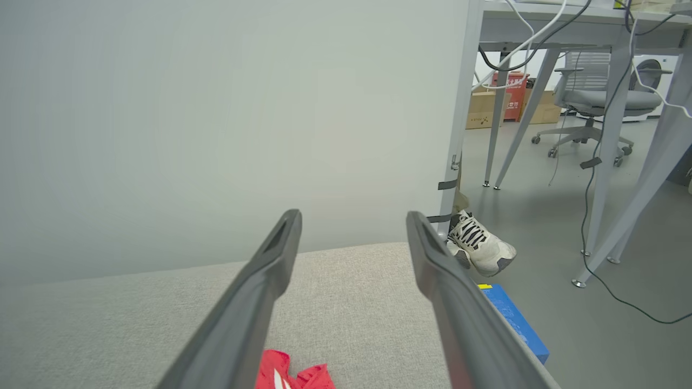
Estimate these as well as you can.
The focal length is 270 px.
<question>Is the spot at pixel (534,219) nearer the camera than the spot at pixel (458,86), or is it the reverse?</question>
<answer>the spot at pixel (458,86)</answer>
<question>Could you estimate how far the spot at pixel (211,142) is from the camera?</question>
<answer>52.4 cm</answer>
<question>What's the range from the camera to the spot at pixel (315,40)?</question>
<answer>46.3 cm</answer>
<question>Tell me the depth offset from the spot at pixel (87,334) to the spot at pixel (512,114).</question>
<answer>242.5 cm</answer>
